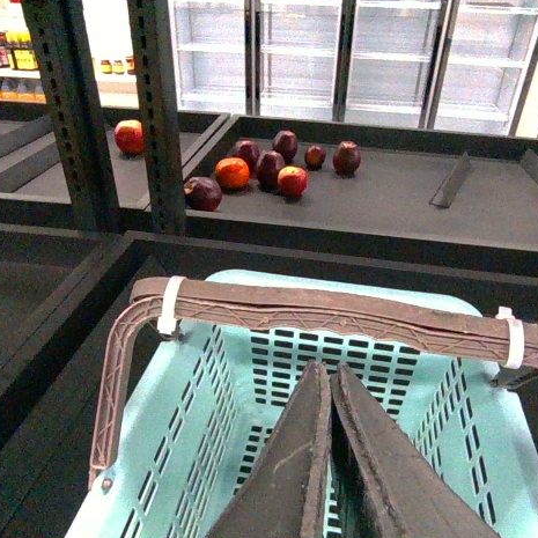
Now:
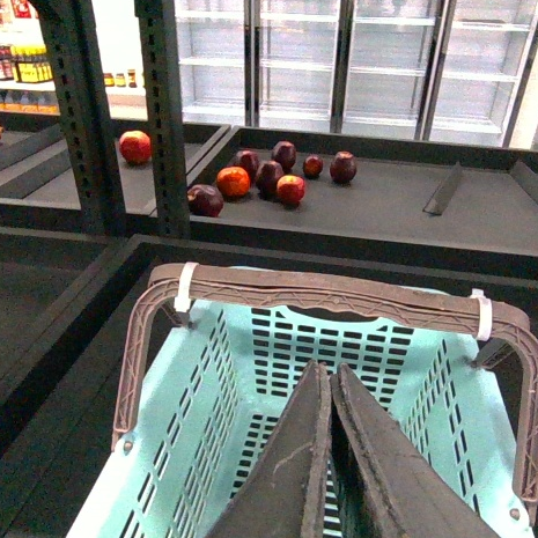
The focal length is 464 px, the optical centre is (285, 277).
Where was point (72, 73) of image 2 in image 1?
[58, 59]
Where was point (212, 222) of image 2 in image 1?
[209, 217]
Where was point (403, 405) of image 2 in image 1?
[412, 418]
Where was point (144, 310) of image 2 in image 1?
[123, 331]
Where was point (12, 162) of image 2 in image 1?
[3, 153]
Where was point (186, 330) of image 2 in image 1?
[177, 344]
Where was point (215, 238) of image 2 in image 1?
[213, 234]
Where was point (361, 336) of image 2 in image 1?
[367, 344]
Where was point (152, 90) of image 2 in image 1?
[143, 77]
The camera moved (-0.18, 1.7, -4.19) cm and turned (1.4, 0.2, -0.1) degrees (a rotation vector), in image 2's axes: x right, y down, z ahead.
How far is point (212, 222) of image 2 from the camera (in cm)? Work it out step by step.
Match in image 1: (209, 217)
Lens distortion: small
With the camera's turn undone = (209, 217) rotated by (-1.4, -0.2, 0.1) degrees = (208, 228)
Disparity in y = 228 - 222 = 6 px, too small to triangulate
Depth by eye ~ 92.9 cm
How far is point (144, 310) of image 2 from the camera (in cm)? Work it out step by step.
Match in image 1: (123, 331)
Lens distortion: small
With the camera's turn undone = (123, 331) rotated by (-1.4, -0.2, 0.1) degrees = (121, 342)
Disparity in y = 342 - 310 = 32 px
Pixels from centre = 342 - 277 = 65 px
Depth = (focal length * move down - pixels from centre * move ahead) / disparity = (464 * 1.7 - 65 * (-4.19)) / 32 = (788.8 - (-272.35)) / 32 = 1061.15 / 32 = 33.2 cm
